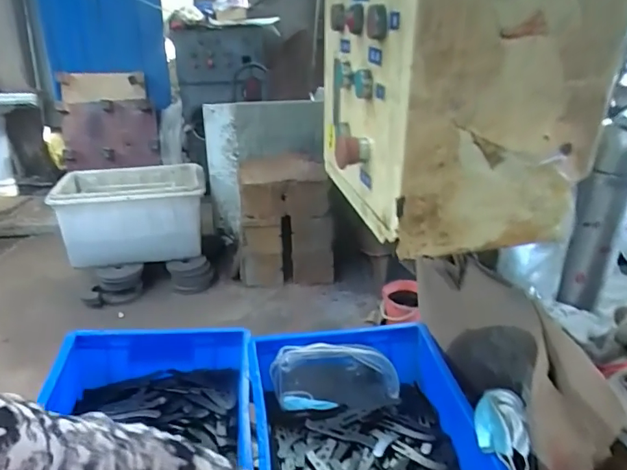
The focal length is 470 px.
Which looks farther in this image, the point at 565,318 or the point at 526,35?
the point at 565,318

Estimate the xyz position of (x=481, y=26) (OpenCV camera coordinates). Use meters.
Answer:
(0.141, -0.176, 0.407)

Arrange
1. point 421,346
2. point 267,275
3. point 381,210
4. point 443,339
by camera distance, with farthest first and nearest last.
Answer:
point 267,275 > point 421,346 > point 443,339 > point 381,210

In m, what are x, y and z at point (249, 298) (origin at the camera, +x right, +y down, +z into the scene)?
(-0.319, 0.317, 2.342)

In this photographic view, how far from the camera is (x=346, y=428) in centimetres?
73.9

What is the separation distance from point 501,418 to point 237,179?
6.925 ft

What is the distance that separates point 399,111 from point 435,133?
0.039m

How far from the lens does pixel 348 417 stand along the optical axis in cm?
75.2

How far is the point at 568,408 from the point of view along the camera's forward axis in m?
0.438

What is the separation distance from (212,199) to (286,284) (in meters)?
0.630

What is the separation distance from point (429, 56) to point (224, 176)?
2.247 metres

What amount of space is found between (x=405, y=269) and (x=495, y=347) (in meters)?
1.779

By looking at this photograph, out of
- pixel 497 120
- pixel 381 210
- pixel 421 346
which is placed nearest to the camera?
pixel 497 120

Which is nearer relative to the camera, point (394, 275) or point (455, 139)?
point (455, 139)

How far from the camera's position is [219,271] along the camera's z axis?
2.459m

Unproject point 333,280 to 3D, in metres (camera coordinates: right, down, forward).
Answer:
(0.107, 0.245, 2.547)

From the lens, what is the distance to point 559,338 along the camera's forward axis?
0.494 meters

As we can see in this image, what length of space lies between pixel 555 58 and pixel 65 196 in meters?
2.200

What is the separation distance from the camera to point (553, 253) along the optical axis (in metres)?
0.529

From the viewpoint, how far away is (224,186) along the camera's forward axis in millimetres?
2572

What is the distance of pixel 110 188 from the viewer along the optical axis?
2.246 m

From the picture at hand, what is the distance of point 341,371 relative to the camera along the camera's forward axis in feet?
2.602

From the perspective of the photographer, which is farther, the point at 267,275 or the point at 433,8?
the point at 267,275
